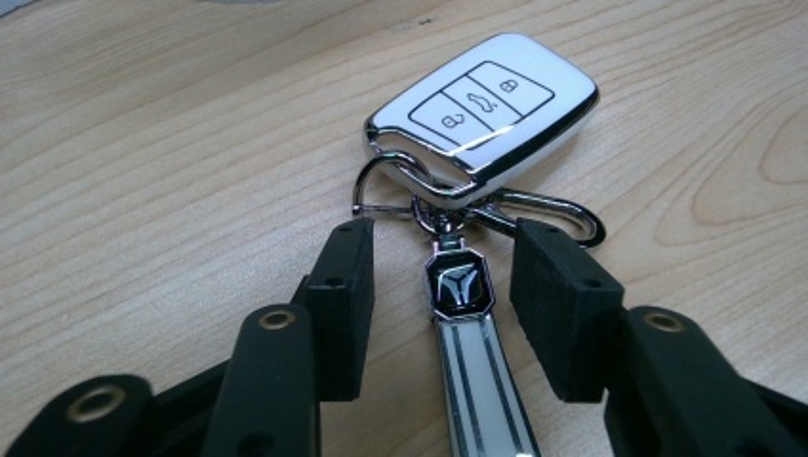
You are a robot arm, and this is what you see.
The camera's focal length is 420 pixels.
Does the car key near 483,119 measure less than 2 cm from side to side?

Nope.

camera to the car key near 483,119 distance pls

11.2 cm.

